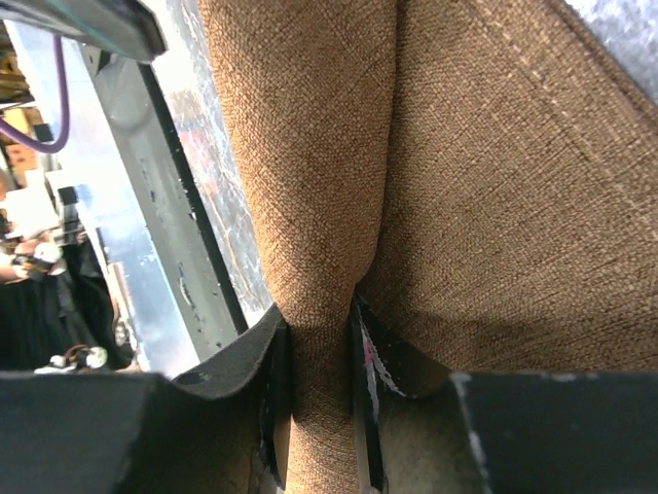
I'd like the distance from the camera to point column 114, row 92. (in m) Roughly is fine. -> 0.31
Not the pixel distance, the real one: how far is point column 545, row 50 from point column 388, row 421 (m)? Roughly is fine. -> 0.07
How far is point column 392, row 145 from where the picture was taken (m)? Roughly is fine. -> 0.11
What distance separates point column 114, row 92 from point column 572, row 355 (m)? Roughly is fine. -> 0.34
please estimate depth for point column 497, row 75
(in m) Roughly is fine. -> 0.09
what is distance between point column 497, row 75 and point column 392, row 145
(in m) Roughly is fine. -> 0.03
